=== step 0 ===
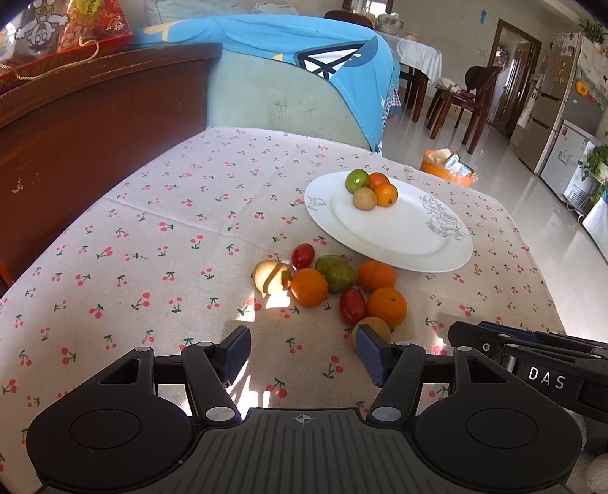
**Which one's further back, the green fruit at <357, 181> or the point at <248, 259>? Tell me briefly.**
Looks like the green fruit at <357, 181>.

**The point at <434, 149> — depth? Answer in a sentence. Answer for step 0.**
I'd say 70.7 inches.

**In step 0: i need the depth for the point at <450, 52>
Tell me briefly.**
Estimated at 117.8 inches.

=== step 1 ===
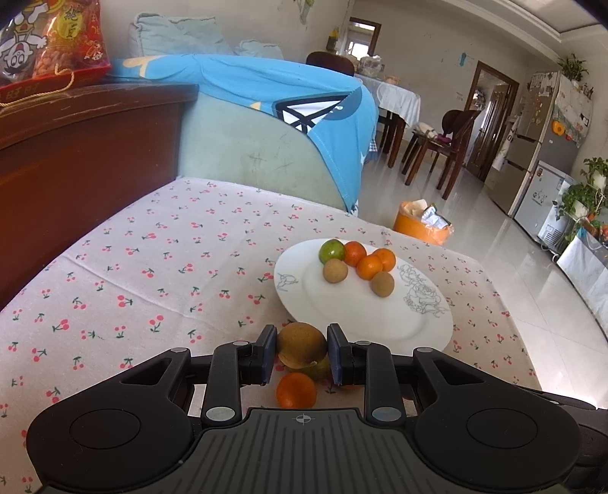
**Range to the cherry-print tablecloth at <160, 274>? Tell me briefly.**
Roughly 10.4 inches.

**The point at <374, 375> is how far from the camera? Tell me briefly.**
Somewhere near 3.1 inches.

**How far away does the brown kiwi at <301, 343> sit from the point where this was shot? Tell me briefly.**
Estimated at 5.4 inches.

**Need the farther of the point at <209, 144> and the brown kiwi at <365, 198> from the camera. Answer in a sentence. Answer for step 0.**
The point at <209, 144> lies farther out.

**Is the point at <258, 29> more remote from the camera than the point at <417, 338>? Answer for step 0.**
Yes

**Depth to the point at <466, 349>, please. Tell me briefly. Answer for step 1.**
Looks like 10.9 inches.

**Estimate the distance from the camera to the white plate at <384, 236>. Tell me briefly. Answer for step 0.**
11.7 inches from the camera.

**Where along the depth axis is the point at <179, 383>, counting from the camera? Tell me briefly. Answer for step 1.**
Estimated at 3.0 inches.

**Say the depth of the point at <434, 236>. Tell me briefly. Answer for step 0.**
12.3 inches from the camera.

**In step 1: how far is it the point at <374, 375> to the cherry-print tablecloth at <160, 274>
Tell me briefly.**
Just about 9.9 inches.

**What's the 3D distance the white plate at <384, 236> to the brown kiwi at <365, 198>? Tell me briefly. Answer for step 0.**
About 2.1 inches.

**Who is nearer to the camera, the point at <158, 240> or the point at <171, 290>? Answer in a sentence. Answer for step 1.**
The point at <171, 290> is in front.

